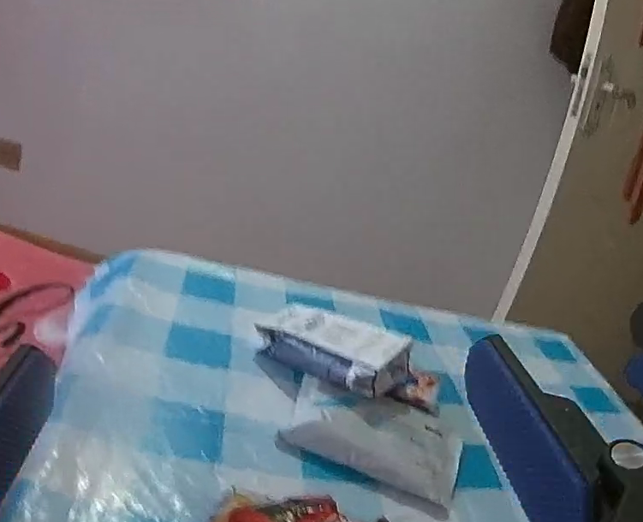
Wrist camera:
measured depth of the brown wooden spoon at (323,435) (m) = not in this picture
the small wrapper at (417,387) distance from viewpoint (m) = 0.443
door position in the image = (567,156)
